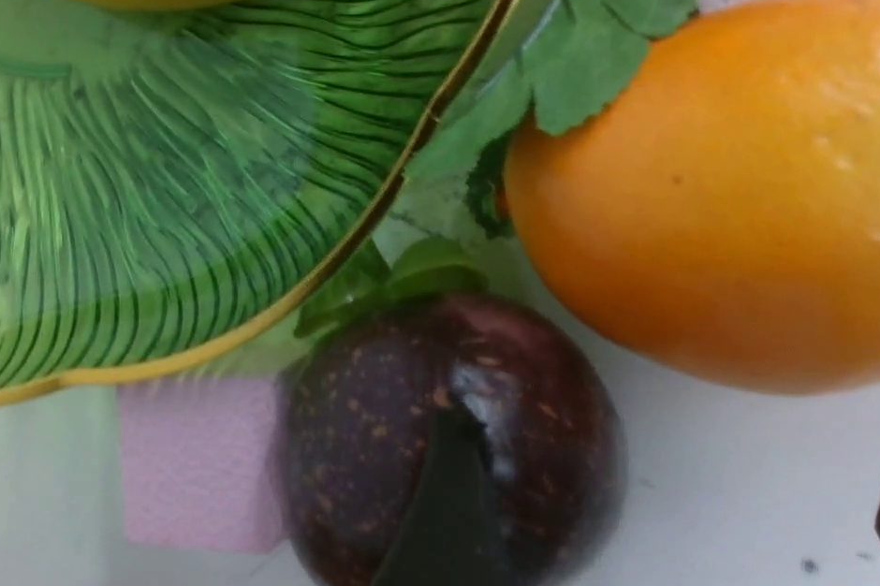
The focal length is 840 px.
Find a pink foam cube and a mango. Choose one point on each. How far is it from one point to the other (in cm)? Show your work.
Pink foam cube: at (199, 465), depth ≈ 17.3 cm
Mango: at (738, 192), depth ≈ 11.9 cm
Gap across the image ≈ 10.0 cm
Depth gap = 17.3 - 11.9 = 5.4 cm
Distance = √(gap across the image² + depth gap²) = √(10.0² + 5.4²) = 11.4 cm
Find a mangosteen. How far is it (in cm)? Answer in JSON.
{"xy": [371, 435], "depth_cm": 13.2}
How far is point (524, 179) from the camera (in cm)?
14.0
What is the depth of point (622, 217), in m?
0.128
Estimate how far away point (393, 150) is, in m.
0.168
